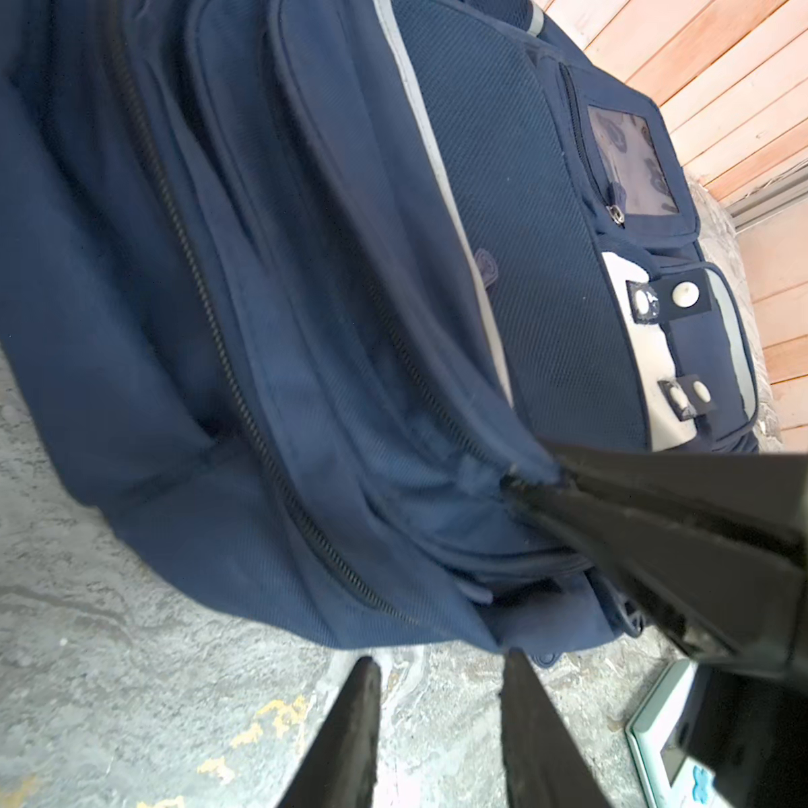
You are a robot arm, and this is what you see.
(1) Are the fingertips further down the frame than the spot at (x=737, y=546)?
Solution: Yes.
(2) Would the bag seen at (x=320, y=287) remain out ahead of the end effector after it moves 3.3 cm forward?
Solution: Yes.
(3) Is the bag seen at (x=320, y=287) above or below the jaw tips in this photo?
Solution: The bag seen at (x=320, y=287) appears above the jaw tips in the photo.
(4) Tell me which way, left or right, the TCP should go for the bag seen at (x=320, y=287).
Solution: Compared with the jaws, the bag seen at (x=320, y=287) is off to the left.
